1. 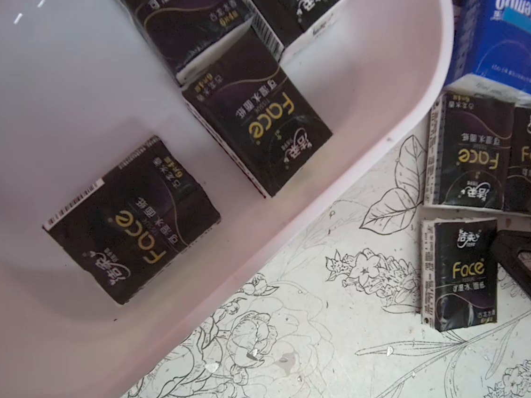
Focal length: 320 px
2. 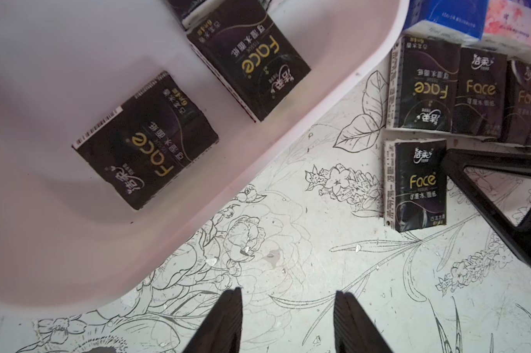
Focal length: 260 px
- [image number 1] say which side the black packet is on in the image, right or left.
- left
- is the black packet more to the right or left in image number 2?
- left
